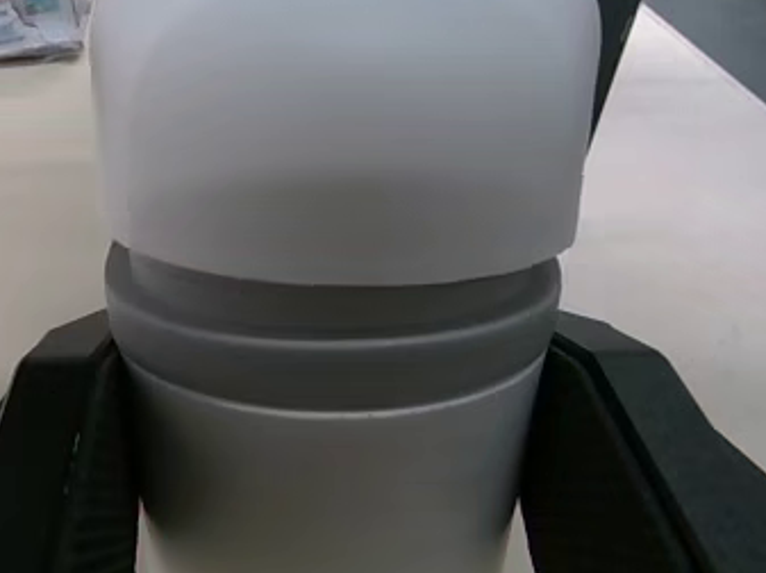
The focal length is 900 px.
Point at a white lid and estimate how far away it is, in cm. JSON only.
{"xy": [344, 35], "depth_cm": 6.2}
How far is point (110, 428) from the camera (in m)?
0.075
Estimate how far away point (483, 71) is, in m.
0.063
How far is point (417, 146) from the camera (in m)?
0.063
